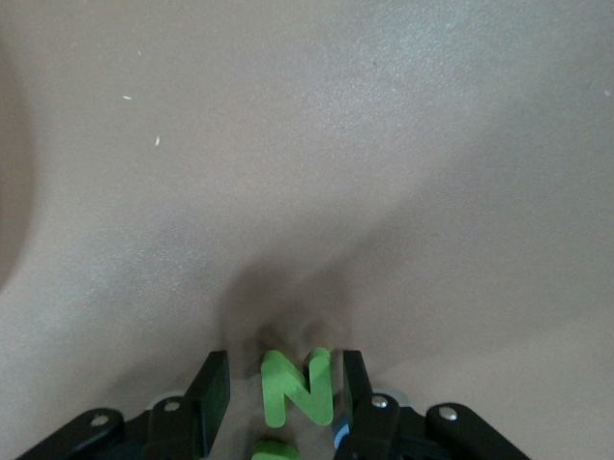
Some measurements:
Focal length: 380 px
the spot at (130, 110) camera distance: 15.0 centimeters.
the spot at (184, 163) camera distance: 15.2 centimeters.
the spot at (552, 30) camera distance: 14.1 centimeters.
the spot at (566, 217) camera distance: 15.1 centimeters.
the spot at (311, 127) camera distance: 14.8 centimeters.
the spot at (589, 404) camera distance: 16.3 centimeters.
